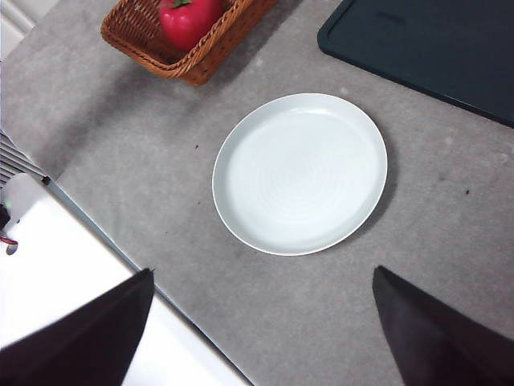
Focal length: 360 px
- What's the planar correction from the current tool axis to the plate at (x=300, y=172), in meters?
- Move 0.040 meters right and 0.049 meters down.
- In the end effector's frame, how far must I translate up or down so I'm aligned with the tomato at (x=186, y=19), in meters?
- It's 0.109 meters up.
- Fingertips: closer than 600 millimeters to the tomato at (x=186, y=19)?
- yes
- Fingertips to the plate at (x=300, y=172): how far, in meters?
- Around 0.273 meters, I'd say.
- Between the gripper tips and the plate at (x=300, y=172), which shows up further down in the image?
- The gripper tips are further down in the image.
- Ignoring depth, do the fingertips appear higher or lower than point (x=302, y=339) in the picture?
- The fingertips are higher in the picture.
